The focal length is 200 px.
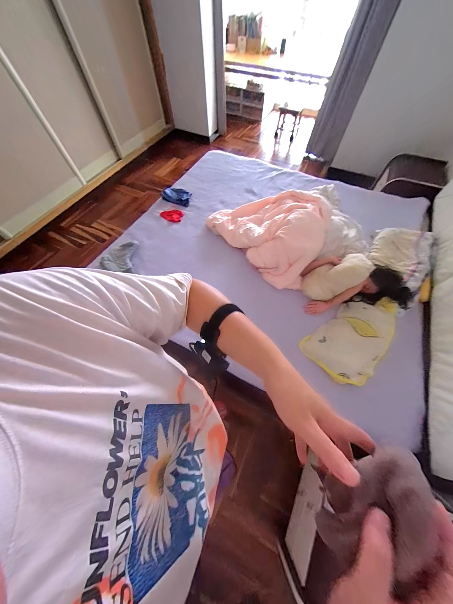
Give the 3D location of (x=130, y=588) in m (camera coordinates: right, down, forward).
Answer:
(-0.082, 0.247, 0.170)

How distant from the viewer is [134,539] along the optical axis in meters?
0.188

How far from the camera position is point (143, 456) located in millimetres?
215

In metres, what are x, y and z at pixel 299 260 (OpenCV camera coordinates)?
(0.398, -0.229, 1.080)

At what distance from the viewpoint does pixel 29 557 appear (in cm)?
12.4

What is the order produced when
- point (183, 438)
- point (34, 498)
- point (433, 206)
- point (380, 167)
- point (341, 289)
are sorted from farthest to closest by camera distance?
point (380, 167), point (433, 206), point (341, 289), point (183, 438), point (34, 498)

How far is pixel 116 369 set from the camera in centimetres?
21.5

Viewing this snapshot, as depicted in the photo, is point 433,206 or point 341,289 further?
point 433,206

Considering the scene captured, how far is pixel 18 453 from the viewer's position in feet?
0.439

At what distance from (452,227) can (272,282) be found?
1169 mm

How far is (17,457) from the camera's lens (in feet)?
0.437

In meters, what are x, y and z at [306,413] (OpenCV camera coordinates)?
(0.086, 0.120, 0.212)

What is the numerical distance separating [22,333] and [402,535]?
13.68 inches

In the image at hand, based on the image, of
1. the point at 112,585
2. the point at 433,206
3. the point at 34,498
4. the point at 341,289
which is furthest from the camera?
the point at 433,206

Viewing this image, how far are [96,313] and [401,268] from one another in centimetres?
153.8

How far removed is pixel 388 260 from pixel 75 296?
1570 millimetres

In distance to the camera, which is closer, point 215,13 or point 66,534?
point 66,534

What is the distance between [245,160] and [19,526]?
2.320m

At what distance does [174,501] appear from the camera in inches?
9.67

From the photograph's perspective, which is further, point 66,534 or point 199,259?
point 199,259

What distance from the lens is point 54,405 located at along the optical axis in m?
0.161

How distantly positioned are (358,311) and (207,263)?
3.412ft

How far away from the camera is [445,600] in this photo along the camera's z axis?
146mm
